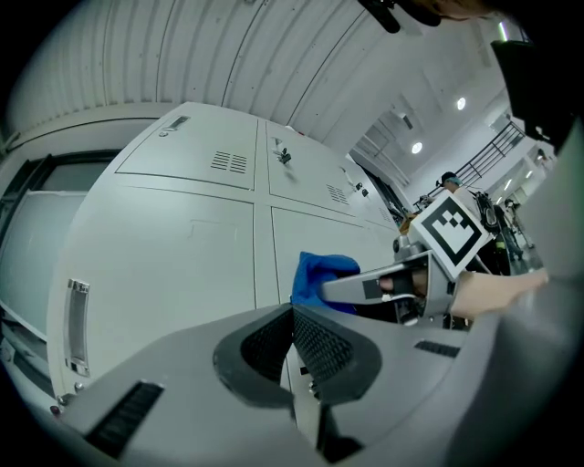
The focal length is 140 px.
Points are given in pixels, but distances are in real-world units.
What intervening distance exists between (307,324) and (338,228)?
245 mm

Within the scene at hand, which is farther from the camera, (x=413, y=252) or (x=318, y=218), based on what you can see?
(x=318, y=218)

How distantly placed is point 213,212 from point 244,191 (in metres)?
0.07

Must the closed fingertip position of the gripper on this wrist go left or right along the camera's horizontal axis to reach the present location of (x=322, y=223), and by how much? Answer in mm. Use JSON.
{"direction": "right", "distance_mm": 56}

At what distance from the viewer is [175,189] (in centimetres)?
16.7

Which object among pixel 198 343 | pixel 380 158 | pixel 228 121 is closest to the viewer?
pixel 198 343

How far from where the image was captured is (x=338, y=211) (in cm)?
33.3

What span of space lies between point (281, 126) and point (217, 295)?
630mm

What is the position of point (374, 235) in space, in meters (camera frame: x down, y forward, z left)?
(0.005, 0.368, -0.243)

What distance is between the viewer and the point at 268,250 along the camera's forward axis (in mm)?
193

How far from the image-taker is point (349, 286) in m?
0.14

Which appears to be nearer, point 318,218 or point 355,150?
point 318,218

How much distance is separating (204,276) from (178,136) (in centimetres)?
32.3

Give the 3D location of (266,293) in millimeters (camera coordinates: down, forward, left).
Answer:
(74, 162, 31)

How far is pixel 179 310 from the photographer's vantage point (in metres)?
0.11

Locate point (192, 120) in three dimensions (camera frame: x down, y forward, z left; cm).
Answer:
(-31.6, 26.7, 27.6)

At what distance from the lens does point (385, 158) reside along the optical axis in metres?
4.22

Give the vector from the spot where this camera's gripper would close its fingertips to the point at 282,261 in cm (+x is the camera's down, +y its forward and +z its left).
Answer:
(-1.4, 8.5, 2.1)

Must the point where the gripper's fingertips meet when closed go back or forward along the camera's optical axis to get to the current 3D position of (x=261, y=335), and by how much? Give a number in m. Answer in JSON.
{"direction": "back", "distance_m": 0.042}

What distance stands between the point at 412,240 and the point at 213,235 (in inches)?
9.28

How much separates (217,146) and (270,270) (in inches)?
11.45

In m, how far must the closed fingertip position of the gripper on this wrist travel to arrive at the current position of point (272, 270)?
0.08

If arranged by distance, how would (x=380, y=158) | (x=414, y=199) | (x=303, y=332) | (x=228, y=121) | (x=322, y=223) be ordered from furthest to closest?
1. (x=414, y=199)
2. (x=380, y=158)
3. (x=228, y=121)
4. (x=322, y=223)
5. (x=303, y=332)

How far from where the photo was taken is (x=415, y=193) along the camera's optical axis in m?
4.93

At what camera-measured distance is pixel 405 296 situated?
0.345ft

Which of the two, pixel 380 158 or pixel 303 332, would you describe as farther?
pixel 380 158

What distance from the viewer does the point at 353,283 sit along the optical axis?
0.14m
